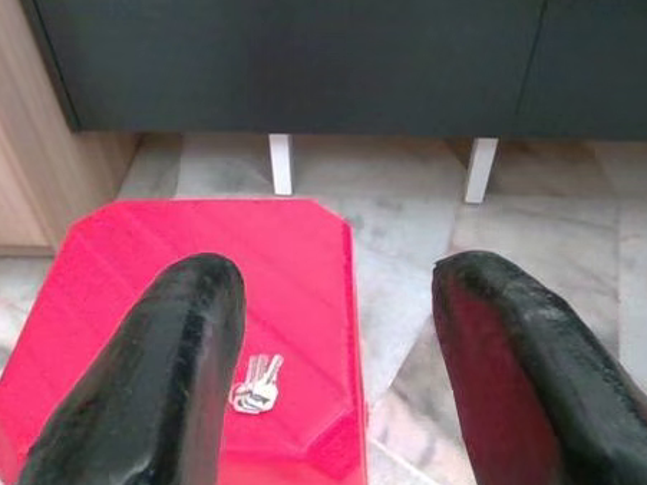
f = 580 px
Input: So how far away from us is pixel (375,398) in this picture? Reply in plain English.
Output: The distance between the lens and pixel (375,398) is 90.4 centimeters.
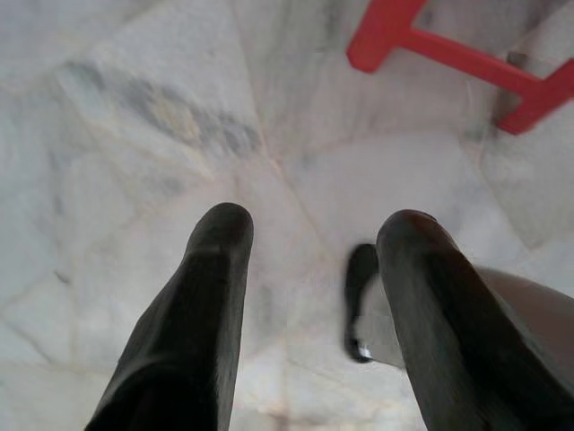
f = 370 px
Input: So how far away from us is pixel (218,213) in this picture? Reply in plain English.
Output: The distance between the lens and pixel (218,213) is 10.1 centimeters.
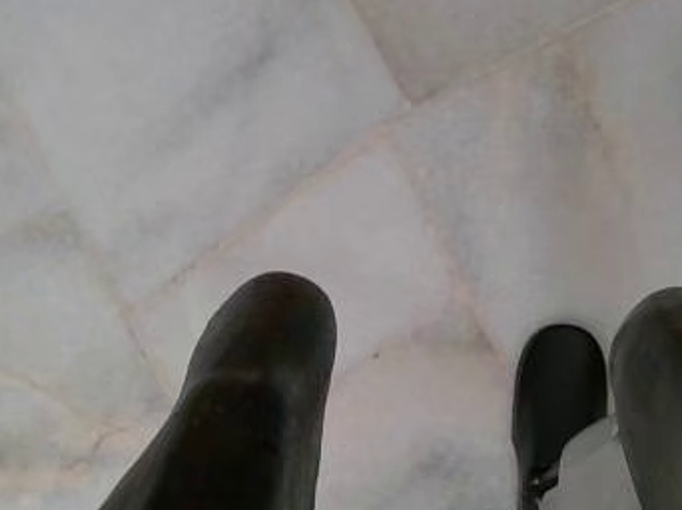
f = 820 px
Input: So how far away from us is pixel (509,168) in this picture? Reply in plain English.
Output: The distance between the lens and pixel (509,168) is 64.0 centimeters.
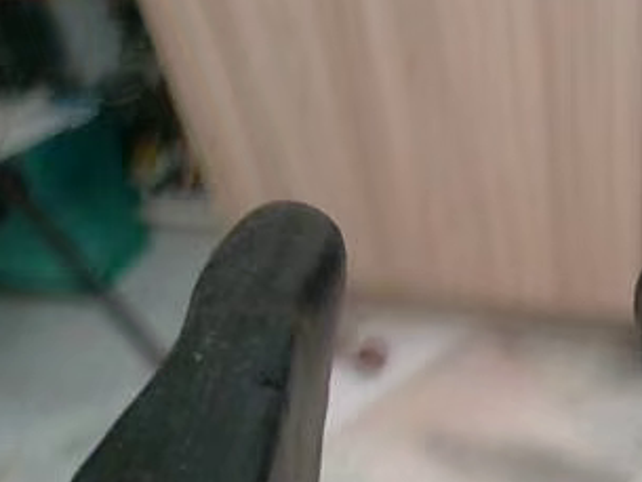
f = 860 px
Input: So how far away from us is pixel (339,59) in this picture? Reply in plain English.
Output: The distance between the lens and pixel (339,59) is 95.2 centimeters.
